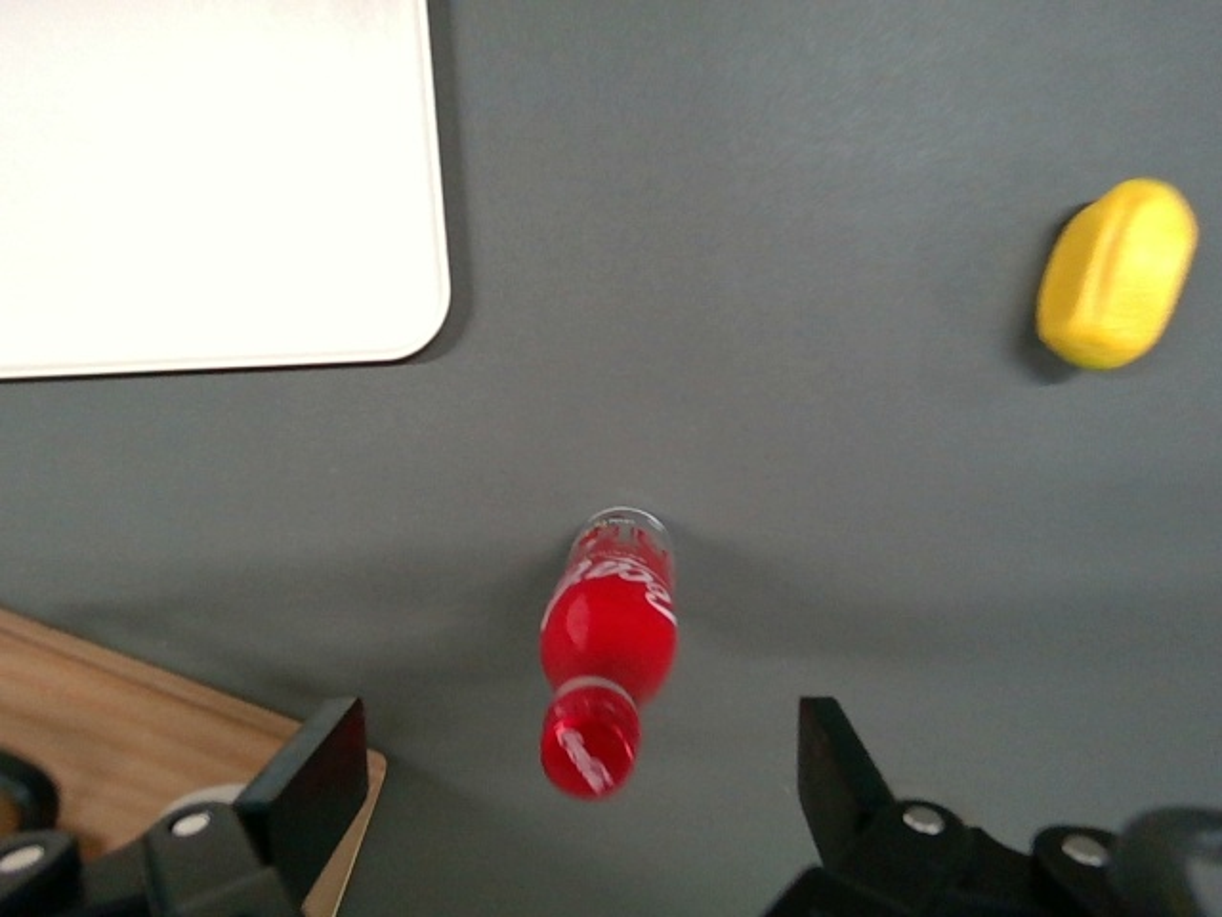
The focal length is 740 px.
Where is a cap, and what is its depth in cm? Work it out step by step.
Location: (592, 726)
Opposite edges: (577, 795), (603, 681)
Size in pixels = √((603 - 577)² + (795 - 681)²) = 117 px
True size ≈ 3.3 cm
Depth = focal length × true size / size in pixels = 740 × 3.3 / 117 = 20.9 cm
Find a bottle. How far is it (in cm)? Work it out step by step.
Location: (608, 639)
Opposite edges: (541, 653), (673, 653)
Size in pixels = 673 - 541 = 132 px
True size ≈ 4.8 cm
Depth = focal length × true size / size in pixels = 740 × 4.8 / 132 = 26.9 cm
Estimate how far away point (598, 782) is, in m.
0.207
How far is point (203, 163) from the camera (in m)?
0.351
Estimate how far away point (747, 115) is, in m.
0.342
